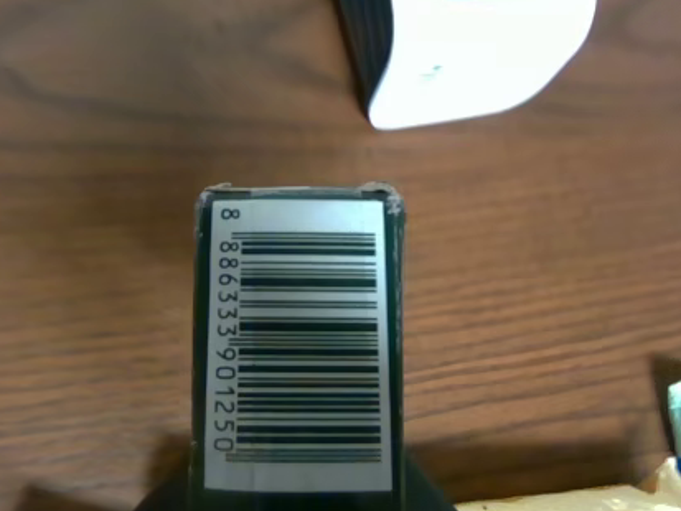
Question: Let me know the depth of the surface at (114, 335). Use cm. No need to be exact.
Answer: About 19 cm.

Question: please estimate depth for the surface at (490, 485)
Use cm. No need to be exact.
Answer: About 23 cm.

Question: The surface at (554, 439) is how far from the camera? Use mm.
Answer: About 245 mm.

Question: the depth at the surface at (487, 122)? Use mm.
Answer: About 265 mm.

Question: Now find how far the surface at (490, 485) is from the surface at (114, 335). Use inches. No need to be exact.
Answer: About 7 in.

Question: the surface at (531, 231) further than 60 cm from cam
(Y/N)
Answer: N.

